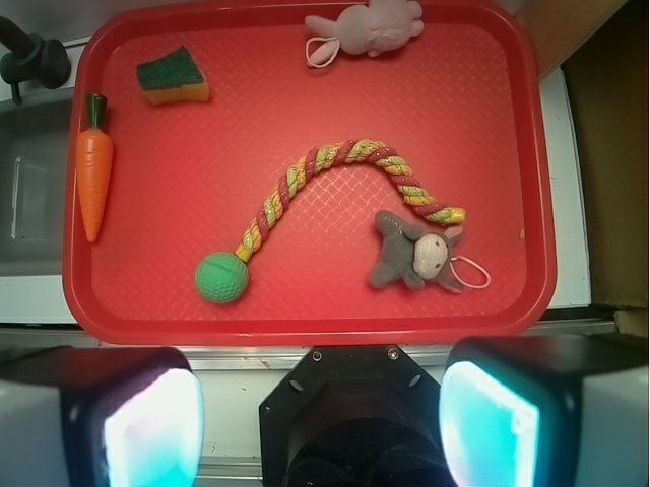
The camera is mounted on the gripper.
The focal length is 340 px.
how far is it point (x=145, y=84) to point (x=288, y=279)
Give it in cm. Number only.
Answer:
21.7
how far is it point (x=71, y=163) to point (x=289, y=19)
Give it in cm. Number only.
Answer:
24.8
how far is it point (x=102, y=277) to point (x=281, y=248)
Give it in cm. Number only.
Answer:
17.1
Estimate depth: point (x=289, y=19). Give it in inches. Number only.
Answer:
12.3
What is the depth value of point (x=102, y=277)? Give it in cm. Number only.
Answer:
30.5
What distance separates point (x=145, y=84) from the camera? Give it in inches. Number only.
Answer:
11.4
